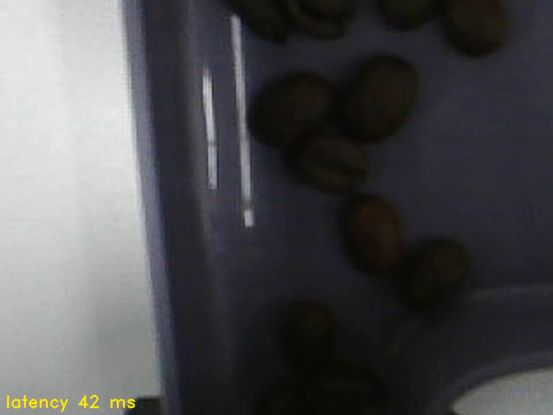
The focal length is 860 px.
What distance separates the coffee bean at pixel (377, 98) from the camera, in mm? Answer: roughly 108 mm
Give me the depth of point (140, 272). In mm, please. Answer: roughly 123 mm
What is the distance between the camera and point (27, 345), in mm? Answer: roughly 125 mm
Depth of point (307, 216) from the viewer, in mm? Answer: roughly 114 mm
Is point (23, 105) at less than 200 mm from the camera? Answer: yes
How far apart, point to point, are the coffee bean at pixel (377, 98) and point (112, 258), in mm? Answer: roughly 44 mm
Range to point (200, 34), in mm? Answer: roughly 111 mm
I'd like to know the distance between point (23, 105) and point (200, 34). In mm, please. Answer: roughly 27 mm
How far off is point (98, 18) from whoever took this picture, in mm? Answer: roughly 117 mm
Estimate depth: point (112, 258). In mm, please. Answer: roughly 123 mm
